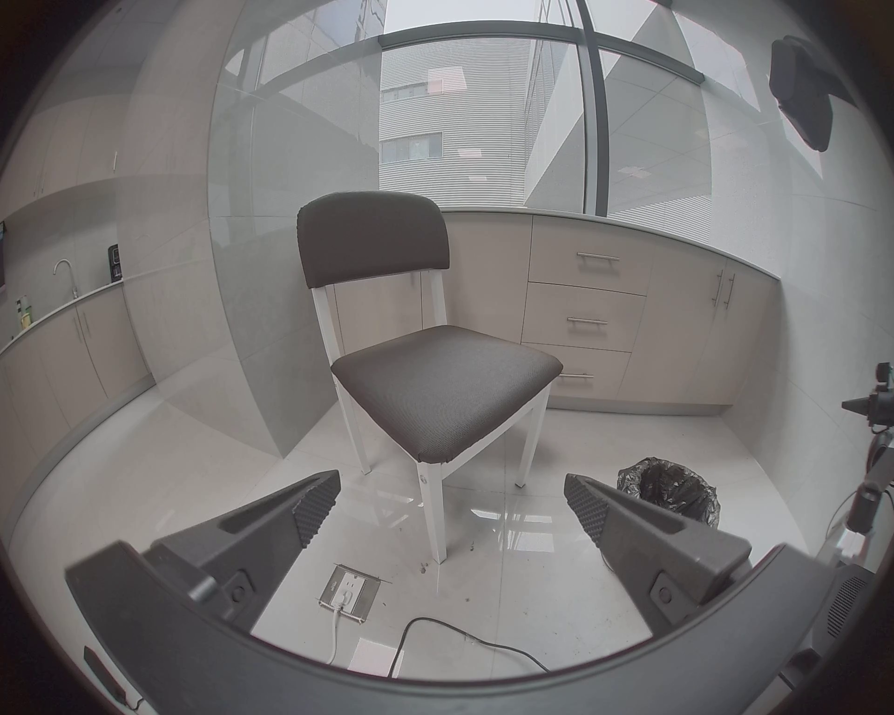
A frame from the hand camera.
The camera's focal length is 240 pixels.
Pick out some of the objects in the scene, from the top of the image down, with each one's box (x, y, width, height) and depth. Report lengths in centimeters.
1. brown cushioned chair: [297, 192, 265, 371], 37.9 cm
2. beige drawer cabinet: [422, 212, 110, 131], 80.4 cm
3. beige drawer cabinet: [529, 216, 128, 80], 70.3 cm
4. beige drawer cabinet: [334, 272, 88, 81], 93.7 cm
5. beige drawer cabinet: [522, 283, 123, 69], 80.5 cm
6. beige drawer cabinet: [525, 344, 105, 56], 87.4 cm

